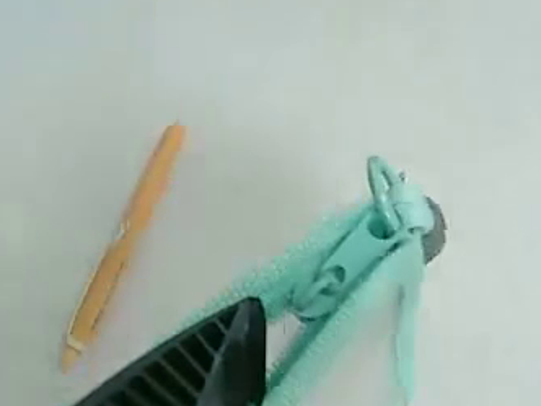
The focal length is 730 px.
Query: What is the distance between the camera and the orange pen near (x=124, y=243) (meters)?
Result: 0.376 meters
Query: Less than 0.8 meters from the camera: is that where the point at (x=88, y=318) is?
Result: Yes
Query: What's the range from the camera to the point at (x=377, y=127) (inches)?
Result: 14.9 inches
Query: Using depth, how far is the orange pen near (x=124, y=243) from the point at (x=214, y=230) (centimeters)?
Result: 4.6 centimeters
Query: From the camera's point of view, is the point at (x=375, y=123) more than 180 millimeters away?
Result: Yes
